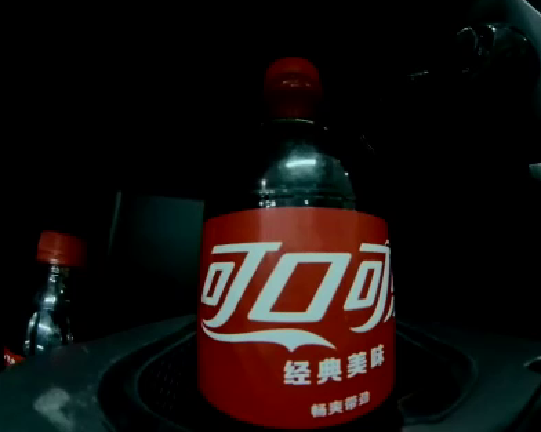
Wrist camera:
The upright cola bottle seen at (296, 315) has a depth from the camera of 6.6 cm.
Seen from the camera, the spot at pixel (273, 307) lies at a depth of 6.7 cm.
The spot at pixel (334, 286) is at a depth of 6.7 cm.
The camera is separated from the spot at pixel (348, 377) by 6.2 cm.
